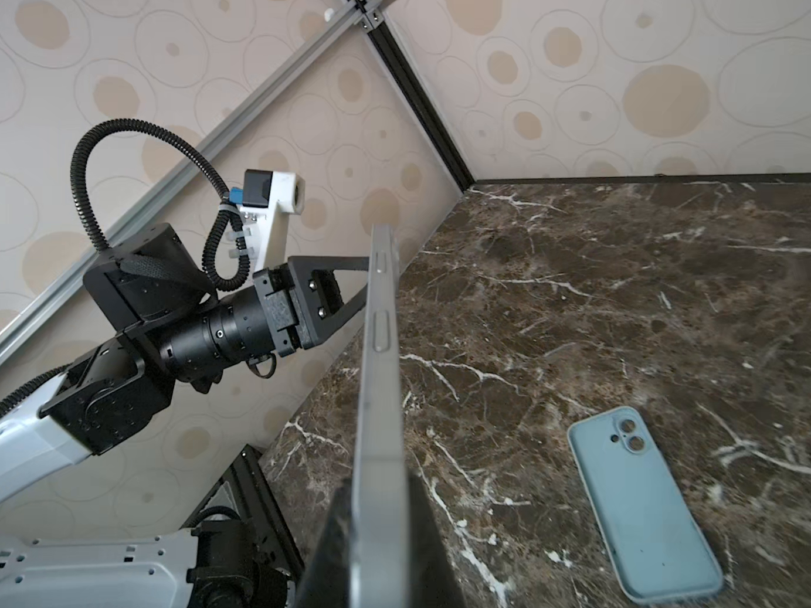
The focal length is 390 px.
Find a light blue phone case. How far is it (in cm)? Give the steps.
Pixel: (660, 552)
Edge pixels: (599, 525), (680, 495)
Apparent size = √((680 − 599)² + (525 − 495)²) = 86 px
Physical size ≈ 7.4 cm
Depth = focal length × physical size ÷ apparent size = 390 × 7.4 ÷ 86 = 33.6 cm
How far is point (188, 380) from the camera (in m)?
0.34
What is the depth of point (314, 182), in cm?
77.7
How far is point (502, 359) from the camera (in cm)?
55.1
